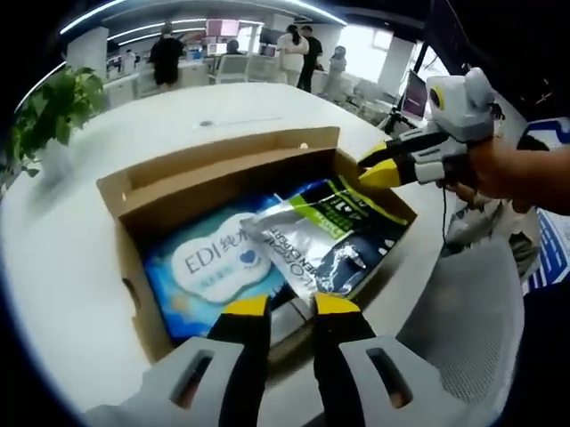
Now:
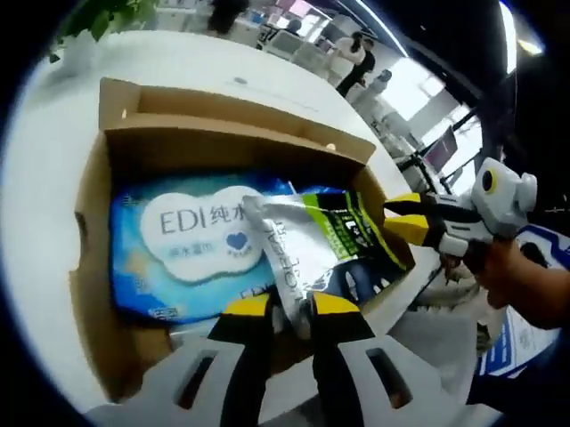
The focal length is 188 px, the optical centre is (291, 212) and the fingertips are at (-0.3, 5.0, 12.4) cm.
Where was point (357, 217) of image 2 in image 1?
[346, 197]
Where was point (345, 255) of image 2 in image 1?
[340, 234]
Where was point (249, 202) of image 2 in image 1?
[247, 223]
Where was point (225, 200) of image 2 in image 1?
[229, 230]
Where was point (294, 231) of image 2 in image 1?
[289, 232]
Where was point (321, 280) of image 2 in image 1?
[325, 261]
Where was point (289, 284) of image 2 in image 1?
[297, 273]
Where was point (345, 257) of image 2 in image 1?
[341, 235]
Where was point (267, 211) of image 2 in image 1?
[264, 224]
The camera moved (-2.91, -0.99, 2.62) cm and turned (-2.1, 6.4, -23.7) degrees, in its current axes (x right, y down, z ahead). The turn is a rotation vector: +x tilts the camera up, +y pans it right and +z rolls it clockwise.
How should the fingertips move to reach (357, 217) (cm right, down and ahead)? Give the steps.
In image 1: (346, 197)
Lens distortion: small
With the camera's turn undone = (346, 197) rotated by (2.1, -6.4, 23.7) degrees = (327, 209)
Disparity in x = 327 - 357 = -30 px
Pixels from centre = 327 - 291 = 36 px
Depth = (focal length * move right - pixels from centre * move ahead) / disparity = (188 * (-2.91) - 36 * 2.62) / (-30) = (-547.08 - 94.32) / (-30) = -641.4 / (-30) = 21.4 cm
Right of the camera ≈ 7.8 cm
Down from the camera ≈ 0.6 cm
From the fingertips = (right, down, depth) - fingertips = (7.8, 0.6, 21.4) - (-0.3, 5.0, 12.4) = (8.1, -4.4, 9.0) cm
Would the fingertips close on that exact spot? no
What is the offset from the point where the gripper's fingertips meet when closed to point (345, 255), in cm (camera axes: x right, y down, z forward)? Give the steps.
In image 1: (340, 234)
Lens distortion: small
With the camera's turn undone = (340, 234) rotated by (2.1, -6.4, 23.7) degrees = (307, 240)
Disparity in x = 307 - 345 = -38 px
Pixels from centre = 307 - 291 = 16 px
Depth = (focal length * move right - pixels from centre * move ahead) / disparity = (188 * (-2.91) - 16 * 2.62) / (-38) = (-547.08 - 41.92) / (-38) = -589 / (-38) = 15.5 cm
Right of the camera ≈ 4.6 cm
Down from the camera ≈ 3.8 cm
From the fingertips = (right, down, depth) - fingertips = (4.6, 3.8, 15.5) - (-0.3, 5.0, 12.4) = (4.9, -1.2, 3.1) cm
Would the fingertips close on that exact spot? no
